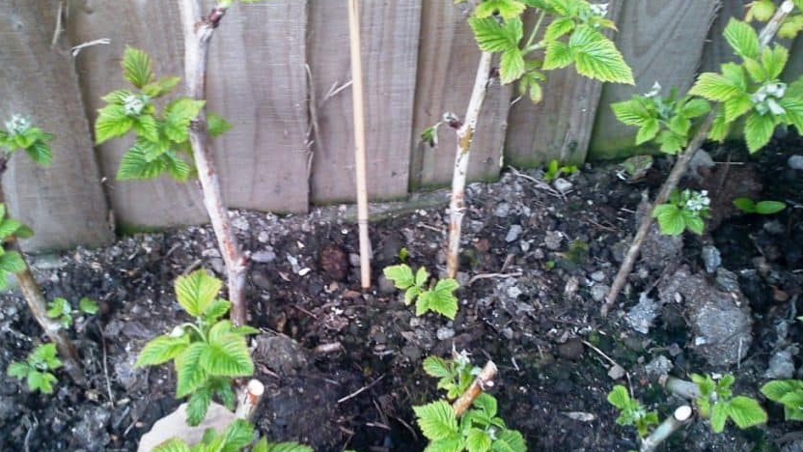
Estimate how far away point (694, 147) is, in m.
0.764
